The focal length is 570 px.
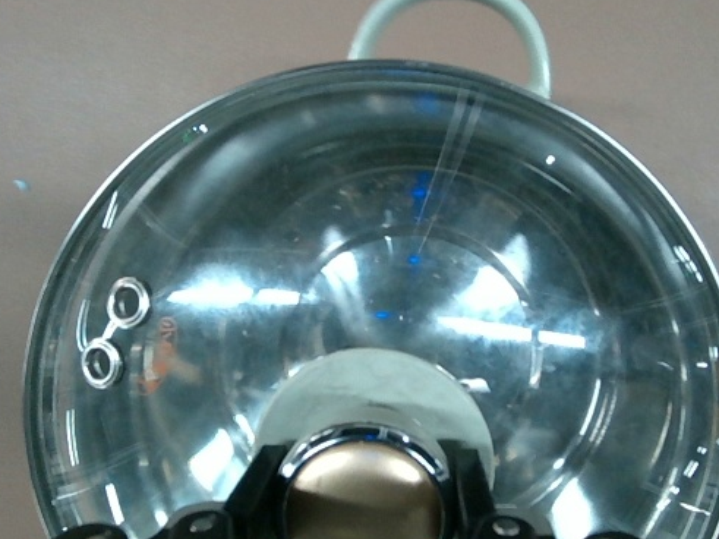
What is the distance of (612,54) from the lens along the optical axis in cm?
29.6

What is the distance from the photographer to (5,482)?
1.199 feet

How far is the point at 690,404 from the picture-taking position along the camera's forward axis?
0.20 m

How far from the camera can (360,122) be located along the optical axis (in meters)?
0.20

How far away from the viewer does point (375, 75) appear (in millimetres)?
186

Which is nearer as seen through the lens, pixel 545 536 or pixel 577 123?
pixel 545 536

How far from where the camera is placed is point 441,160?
203 millimetres

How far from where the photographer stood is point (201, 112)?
188 millimetres

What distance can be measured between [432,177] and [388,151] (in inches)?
0.74

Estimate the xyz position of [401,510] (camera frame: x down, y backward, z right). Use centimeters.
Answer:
(5.6, -13.1, 1.0)

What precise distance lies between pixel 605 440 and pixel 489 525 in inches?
4.65

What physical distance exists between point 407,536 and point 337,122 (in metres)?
0.13

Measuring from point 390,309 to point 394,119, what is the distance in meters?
0.07

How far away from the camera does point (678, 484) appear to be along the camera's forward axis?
195mm

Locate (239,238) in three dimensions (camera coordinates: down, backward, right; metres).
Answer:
(-0.011, -0.210, -0.043)

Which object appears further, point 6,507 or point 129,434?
point 6,507

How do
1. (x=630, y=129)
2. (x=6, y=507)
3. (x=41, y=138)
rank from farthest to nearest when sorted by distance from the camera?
(x=6, y=507)
(x=41, y=138)
(x=630, y=129)

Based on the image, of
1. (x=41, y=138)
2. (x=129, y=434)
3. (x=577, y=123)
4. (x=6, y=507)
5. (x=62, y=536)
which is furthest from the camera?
(x=6, y=507)

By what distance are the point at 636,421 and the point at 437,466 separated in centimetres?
11.3

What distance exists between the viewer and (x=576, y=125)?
0.18 metres

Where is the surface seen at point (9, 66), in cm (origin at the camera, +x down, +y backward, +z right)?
(-11.4, -33.8, -19.7)

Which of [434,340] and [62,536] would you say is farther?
[434,340]

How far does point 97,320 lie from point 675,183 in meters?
0.29
